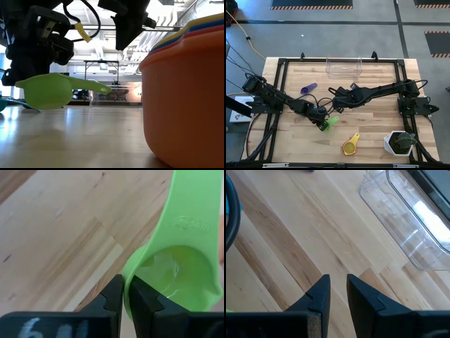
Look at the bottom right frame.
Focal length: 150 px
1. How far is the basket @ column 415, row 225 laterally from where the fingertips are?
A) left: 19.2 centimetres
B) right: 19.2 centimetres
B
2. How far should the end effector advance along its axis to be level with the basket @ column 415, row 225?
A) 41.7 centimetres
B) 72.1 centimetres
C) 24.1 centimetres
C
